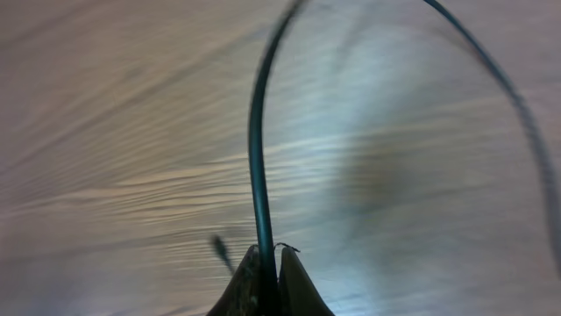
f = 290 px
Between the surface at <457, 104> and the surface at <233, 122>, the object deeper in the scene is the surface at <233, 122>.
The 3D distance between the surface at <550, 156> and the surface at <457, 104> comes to 83mm.
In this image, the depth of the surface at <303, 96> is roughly 278mm.
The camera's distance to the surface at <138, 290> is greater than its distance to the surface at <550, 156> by 127mm.
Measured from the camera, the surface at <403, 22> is 248mm away.
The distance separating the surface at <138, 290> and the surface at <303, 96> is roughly 317mm.
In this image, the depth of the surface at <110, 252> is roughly 363mm.
